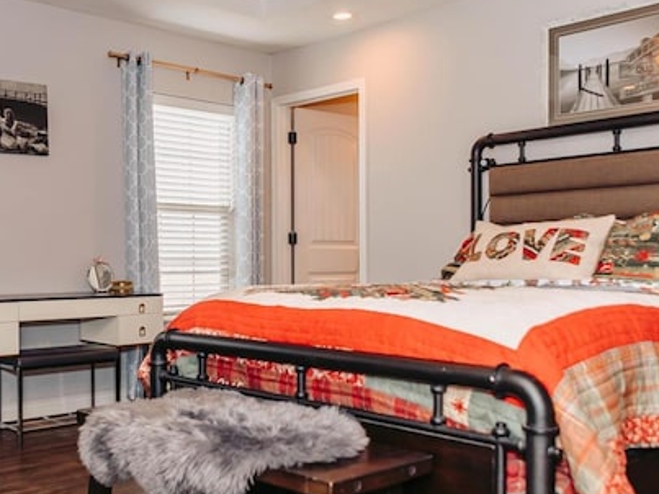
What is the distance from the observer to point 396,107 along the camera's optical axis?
523cm

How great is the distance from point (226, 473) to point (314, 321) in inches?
26.2

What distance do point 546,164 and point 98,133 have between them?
8.87 ft

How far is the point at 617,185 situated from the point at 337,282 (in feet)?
8.64

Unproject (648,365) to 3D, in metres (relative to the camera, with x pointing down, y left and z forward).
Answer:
(0.34, -0.91, 2.34)

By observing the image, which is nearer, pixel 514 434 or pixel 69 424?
pixel 514 434

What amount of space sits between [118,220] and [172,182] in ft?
1.61

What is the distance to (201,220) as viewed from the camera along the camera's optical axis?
5.60 metres

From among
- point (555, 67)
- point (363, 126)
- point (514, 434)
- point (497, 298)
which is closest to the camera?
point (514, 434)

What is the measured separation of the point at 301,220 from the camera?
6067 mm

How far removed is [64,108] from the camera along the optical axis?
16.0 ft

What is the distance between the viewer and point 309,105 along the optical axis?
611 cm

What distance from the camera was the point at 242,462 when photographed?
1985 millimetres

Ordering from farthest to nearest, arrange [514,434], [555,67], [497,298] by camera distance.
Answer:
[555,67] → [497,298] → [514,434]

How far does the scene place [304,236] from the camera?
6071 millimetres

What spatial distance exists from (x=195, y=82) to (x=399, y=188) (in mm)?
1605

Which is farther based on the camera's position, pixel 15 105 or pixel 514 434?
pixel 15 105

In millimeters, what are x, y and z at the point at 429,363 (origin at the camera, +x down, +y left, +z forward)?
(305, -258, 2097)

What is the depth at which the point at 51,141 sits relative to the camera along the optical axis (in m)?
4.81

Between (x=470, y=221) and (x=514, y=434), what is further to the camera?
(x=470, y=221)

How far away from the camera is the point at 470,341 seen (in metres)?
2.11

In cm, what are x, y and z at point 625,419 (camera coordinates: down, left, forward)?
(46, -79, 219)

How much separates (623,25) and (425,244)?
1658 millimetres
